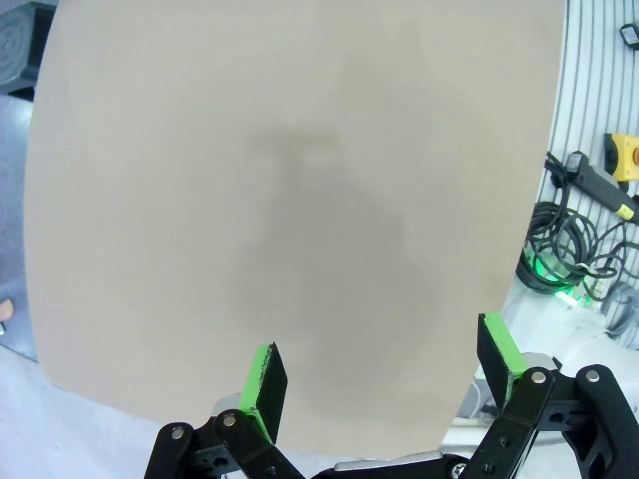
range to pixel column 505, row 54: 0.321 meters
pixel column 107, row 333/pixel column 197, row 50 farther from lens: pixel column 107, row 333
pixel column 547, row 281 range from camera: 0.478 meters
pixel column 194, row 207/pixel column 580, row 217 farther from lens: pixel column 580, row 217
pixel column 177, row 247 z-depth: 0.361 meters
